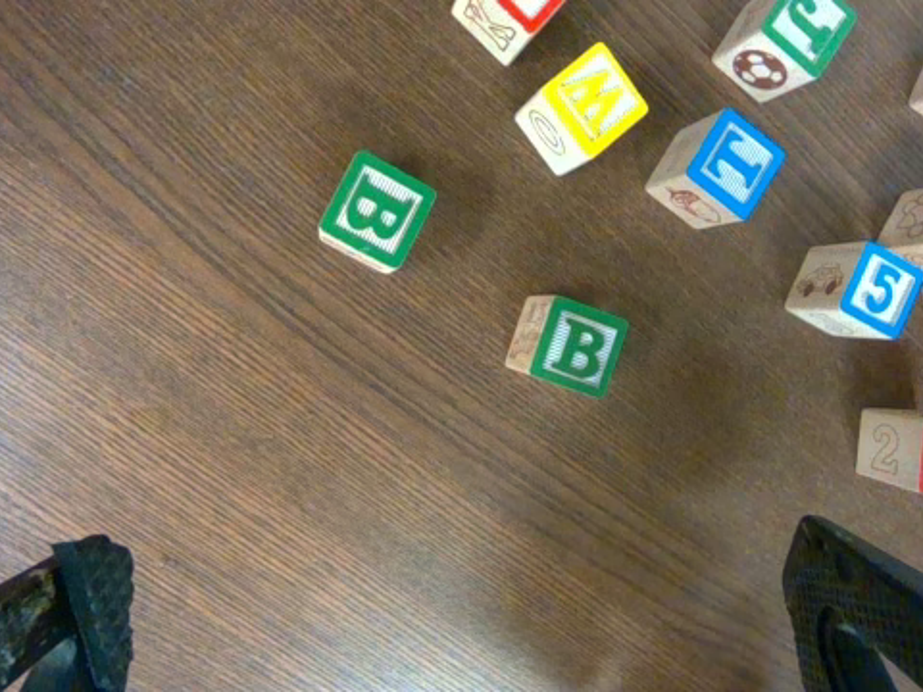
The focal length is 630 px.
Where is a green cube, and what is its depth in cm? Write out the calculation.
Location: (381, 204)
Opposite edges: (354, 256), (399, 171)
Apparent span = sqrt((399 - 354)^2 + (256 - 171)^2) = 96 px
Real span ≈ 3.2 cm
Distance = focal length * real span / apparent span = 630 * 3.2 / 96 = 21.0 cm
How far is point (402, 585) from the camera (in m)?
0.247
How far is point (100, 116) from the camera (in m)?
0.218
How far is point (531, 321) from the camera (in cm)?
23.4
